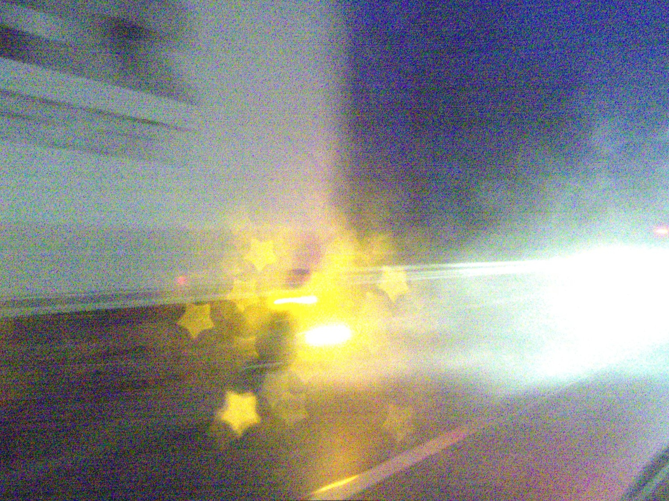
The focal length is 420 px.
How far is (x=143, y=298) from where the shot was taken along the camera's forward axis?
288 cm

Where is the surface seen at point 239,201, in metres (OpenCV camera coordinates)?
(-0.79, -0.40, 3.45)

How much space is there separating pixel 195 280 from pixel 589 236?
185 feet

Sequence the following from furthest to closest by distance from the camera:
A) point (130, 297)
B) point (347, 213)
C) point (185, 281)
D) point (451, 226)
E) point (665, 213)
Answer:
1. point (665, 213)
2. point (347, 213)
3. point (451, 226)
4. point (185, 281)
5. point (130, 297)

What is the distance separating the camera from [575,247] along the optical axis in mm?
50196

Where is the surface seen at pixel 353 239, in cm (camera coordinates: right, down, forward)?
(85, -49, 1893)

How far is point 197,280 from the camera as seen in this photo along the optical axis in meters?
3.14

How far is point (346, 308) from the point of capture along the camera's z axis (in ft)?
31.8

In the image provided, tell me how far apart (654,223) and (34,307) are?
89.8m

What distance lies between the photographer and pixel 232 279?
3358mm

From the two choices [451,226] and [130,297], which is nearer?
[130,297]

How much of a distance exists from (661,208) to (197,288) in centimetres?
9119

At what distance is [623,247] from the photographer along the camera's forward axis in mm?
62978

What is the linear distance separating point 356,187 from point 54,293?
35426 mm

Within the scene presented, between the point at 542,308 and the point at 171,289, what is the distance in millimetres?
9267

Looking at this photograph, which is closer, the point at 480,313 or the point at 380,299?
the point at 480,313

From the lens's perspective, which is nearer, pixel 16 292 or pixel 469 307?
pixel 16 292

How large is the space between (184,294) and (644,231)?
8932 centimetres

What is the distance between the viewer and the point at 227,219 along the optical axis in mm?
3392

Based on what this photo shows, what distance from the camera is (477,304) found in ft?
34.4

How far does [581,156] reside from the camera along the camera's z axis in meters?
61.2

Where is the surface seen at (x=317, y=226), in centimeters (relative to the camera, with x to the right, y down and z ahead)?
(-67, -94, 1690)

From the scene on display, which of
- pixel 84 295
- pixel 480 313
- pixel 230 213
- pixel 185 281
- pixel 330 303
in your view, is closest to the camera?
pixel 84 295
